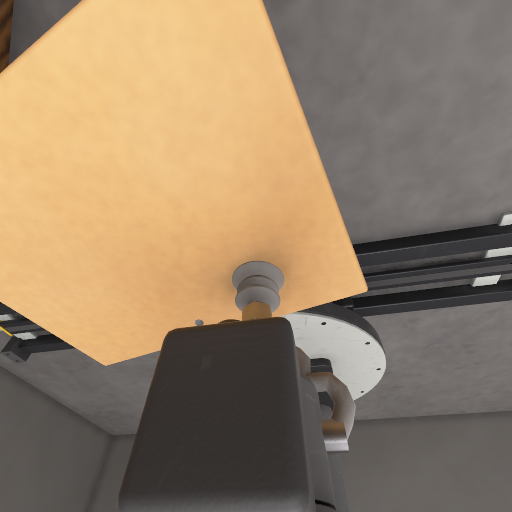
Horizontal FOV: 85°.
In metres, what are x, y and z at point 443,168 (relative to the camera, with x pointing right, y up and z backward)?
(0.365, 0.170, -0.544)

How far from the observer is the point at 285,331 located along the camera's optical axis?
6.2 centimetres

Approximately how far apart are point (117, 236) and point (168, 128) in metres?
0.05

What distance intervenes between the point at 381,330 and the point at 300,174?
3.055 ft

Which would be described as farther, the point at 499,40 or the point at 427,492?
the point at 427,492

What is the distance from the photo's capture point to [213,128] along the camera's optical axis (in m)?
0.09

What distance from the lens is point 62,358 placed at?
1.03 metres

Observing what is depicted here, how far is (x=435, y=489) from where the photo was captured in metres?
1.17

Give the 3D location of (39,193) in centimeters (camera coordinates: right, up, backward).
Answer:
(-8.3, 2.4, -10.7)

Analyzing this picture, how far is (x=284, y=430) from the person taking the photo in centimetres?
4.8

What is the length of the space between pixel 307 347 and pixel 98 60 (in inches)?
19.79

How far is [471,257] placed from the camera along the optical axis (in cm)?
69.3

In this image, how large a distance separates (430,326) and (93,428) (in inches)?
65.78

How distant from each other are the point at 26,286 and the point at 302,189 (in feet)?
0.47

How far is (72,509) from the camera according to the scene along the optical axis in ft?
4.21

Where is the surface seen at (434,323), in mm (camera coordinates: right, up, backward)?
(558, -211, -874)

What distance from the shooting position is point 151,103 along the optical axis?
8.6 centimetres

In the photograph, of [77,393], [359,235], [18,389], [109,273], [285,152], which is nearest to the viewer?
[285,152]

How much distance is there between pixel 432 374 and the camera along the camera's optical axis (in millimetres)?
1092

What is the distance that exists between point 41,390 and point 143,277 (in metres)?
1.51

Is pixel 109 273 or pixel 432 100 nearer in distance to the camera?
pixel 109 273

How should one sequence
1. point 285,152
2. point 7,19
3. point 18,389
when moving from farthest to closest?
point 18,389
point 7,19
point 285,152

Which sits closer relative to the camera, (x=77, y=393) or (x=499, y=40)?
(x=499, y=40)
